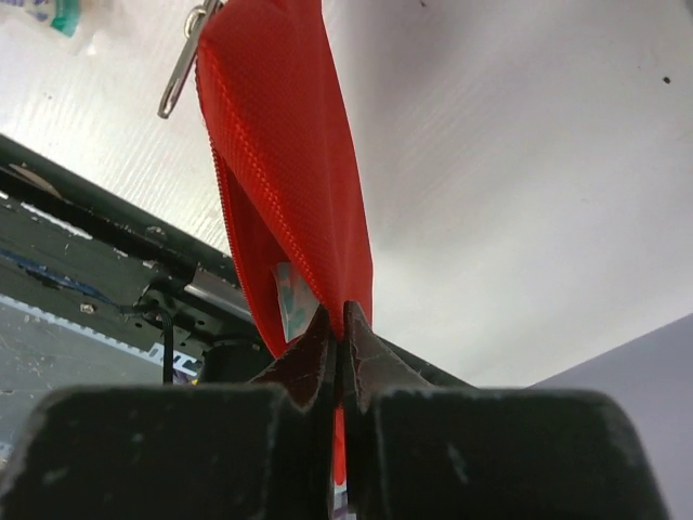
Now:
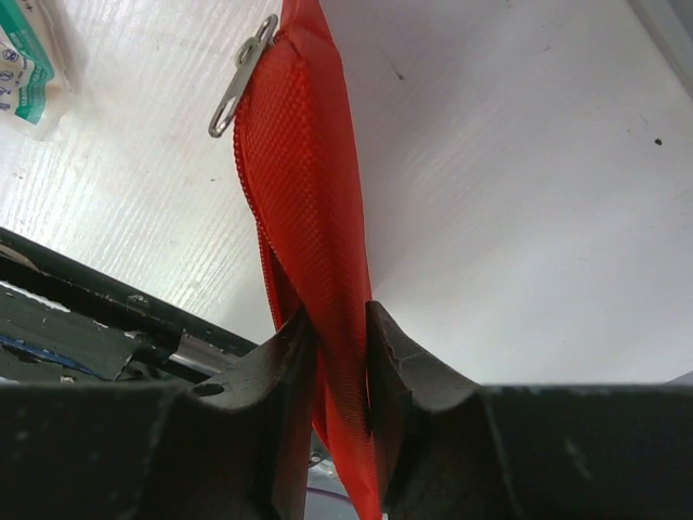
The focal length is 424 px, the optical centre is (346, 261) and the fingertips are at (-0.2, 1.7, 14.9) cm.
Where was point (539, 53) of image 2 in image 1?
out of view
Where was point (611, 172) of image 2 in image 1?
[618, 111]
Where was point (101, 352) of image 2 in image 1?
[120, 281]
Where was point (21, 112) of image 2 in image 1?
[57, 23]
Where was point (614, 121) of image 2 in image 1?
[625, 57]
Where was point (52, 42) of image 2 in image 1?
out of view
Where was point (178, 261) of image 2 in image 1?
[198, 189]
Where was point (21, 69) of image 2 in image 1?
out of view
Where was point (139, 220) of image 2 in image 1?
[163, 145]
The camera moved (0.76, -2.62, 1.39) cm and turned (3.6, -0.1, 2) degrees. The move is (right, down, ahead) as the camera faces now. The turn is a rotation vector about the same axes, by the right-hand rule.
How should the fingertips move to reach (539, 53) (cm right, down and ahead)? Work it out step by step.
Match in image 1: out of view, so can't triangulate
Estimated depth ≈ 18.0 cm
Right of the camera = (x − centre x) × depth / focal length = (539 − 346) × 18.0 / 424 = 8.2 cm
Down from the camera = (y − centre y) × depth / focal length = (53 − 261) × 18.0 / 424 = -8.8 cm
Offset = (right, down, depth) − fingertips = (8.2, -8.8, 18.0) − (-0.2, 1.7, 14.9) = (8.4, -10.5, 3.1) cm
Is that point where the fingertips would close? no
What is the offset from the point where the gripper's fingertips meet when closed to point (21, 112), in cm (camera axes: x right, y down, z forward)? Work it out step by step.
Match in image 1: (57, 23)
Lens distortion: small
With the camera's turn undone = (57, 23) rotated by (-3.6, 0.1, -2) degrees = (60, 67)
Shift in y = 67 − 112 = -45 px
Pixels from centre = 67 − 261 = -194 px
Depth = (focal length × move down − pixels from centre × move ahead) / shift = (424 × (-2.62) − (-194) × 1.39) / (-45) = (-1110.88 − (-269.66)) / (-45) = -841.22 / (-45) = 18.7 cm
Right of the camera ≈ -14.5 cm
Down from the camera ≈ -6.7 cm
Offset = (right, down, depth) − fingertips = (-14.5, -6.7, 18.7) − (-0.2, 1.7, 14.9) = (-14.3, -8.4, 3.8) cm
Is that point where the fingertips would close? no
